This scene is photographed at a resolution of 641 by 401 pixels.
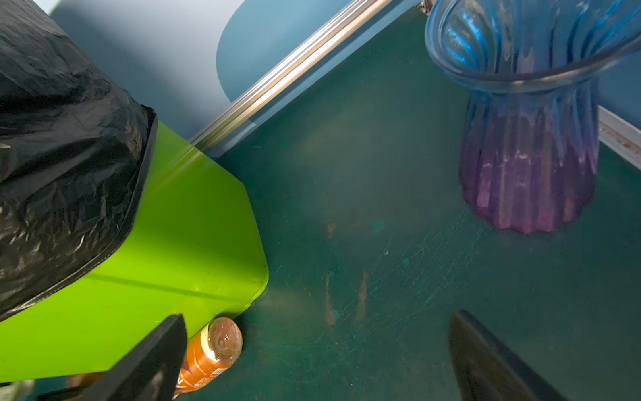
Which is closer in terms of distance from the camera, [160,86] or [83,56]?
[83,56]

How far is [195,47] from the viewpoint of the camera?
0.426m

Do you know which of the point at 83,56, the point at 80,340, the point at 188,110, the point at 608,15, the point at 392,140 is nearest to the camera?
the point at 608,15

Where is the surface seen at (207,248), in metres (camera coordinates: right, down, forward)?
(-0.135, 0.051, 0.326)

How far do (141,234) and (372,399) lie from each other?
27.8 cm

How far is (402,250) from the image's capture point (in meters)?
0.338

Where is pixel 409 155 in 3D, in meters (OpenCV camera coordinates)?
(0.122, -0.059, 0.376)

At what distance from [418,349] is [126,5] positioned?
557 mm

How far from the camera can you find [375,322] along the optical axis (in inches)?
12.84

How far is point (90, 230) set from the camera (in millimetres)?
215

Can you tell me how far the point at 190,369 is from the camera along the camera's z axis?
36.0 centimetres

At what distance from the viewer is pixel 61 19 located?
344 millimetres

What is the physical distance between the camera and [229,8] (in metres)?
0.400

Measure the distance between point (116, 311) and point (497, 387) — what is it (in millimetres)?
334

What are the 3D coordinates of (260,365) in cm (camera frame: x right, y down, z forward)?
(-7.9, 20.0, 37.8)

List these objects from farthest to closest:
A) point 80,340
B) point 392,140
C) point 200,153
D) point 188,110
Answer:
1. point 188,110
2. point 200,153
3. point 392,140
4. point 80,340

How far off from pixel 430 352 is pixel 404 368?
0.102ft

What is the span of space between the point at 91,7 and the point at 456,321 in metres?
0.532

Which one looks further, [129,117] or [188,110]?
[188,110]

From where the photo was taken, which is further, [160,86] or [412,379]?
[160,86]

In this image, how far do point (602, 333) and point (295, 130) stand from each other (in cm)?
44.8

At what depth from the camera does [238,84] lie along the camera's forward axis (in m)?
0.496

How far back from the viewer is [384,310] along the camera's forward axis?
326mm
